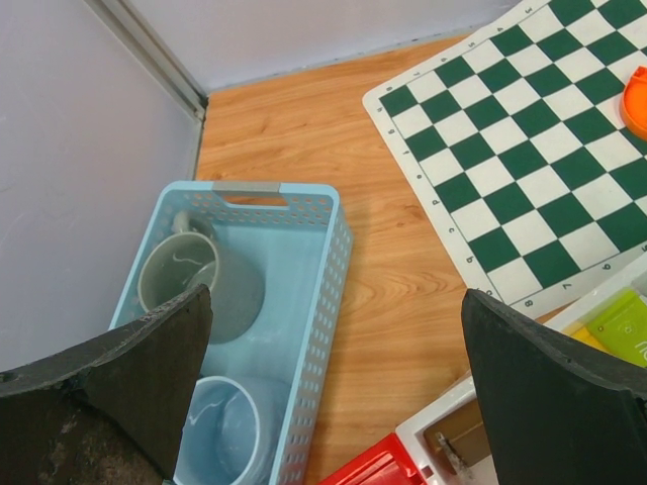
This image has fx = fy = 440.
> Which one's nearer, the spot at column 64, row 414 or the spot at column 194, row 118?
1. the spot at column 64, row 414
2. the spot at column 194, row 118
1.
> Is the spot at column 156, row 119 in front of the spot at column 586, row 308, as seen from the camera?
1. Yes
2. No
2.
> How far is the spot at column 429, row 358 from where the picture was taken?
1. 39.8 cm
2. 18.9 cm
1.
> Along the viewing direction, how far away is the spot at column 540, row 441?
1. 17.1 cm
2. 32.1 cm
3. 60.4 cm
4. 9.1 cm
4.
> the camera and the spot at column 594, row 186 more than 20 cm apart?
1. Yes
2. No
1.
